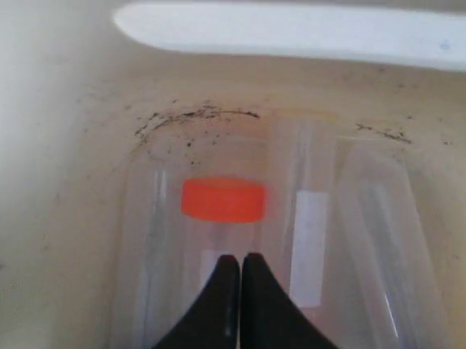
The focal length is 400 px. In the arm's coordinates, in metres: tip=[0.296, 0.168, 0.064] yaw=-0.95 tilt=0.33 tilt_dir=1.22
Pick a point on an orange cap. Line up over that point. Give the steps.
Orange cap: at (225, 200)
Where the gripper would land: (265, 238)
Error right in the image: about -0.013 m
Error up in the image: about 0.020 m
Image right, in the arm's axes = (cos(yaw), sin(yaw)) = (cos(-0.95), sin(-0.95)) = (0.582, -0.813)
Image up, in the arm's axes = (-sin(yaw), cos(yaw)) = (0.813, 0.582)
Move = error right * image right + error up * image up = -0.013 * (0.582, -0.813) + 0.020 * (0.813, 0.582) = (0.009, 0.022) m
Goal = tip + move = (0.296, 0.168) + (0.009, 0.022) = (0.305, 0.190) m
Distance to move = sqrt(0.009^2 + 0.022^2) = 0.024 m
Lined up before moving (within 0.02 m)? 0.024 >= 0.02, so no
